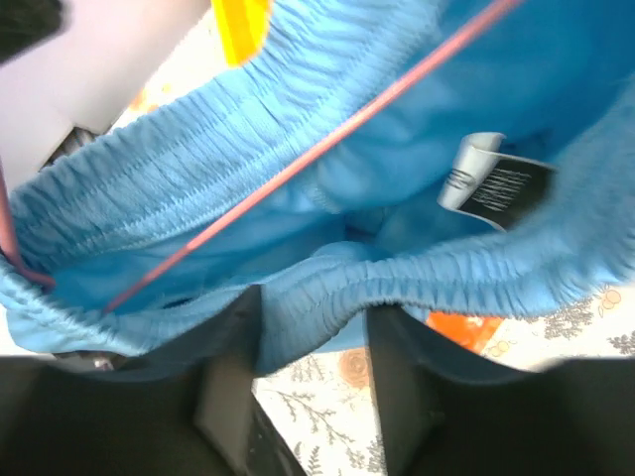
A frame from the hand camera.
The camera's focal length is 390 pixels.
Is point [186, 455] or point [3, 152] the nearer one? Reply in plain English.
Between point [186, 455] and point [3, 152], the one closer to the camera is point [186, 455].

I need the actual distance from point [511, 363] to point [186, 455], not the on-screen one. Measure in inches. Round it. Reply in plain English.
distance from point [511, 363] to point [186, 455] is roughly 13 in

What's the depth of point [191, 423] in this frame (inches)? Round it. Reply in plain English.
The scene depth at point [191, 423] is 3 in.

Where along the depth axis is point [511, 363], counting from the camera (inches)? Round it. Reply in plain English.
Measured from the camera, point [511, 363] is 13 in away.

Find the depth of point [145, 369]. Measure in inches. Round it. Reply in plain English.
In this image, the depth of point [145, 369] is roughly 3 in.

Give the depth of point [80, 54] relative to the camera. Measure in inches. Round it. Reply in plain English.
The camera's distance to point [80, 54] comes out to 19 in.

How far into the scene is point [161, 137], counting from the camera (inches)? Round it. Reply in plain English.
From the viewpoint of this photo, point [161, 137] is 6 in away.

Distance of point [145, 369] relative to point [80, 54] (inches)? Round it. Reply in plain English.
From point [80, 54] to point [145, 369] it is 22 in.

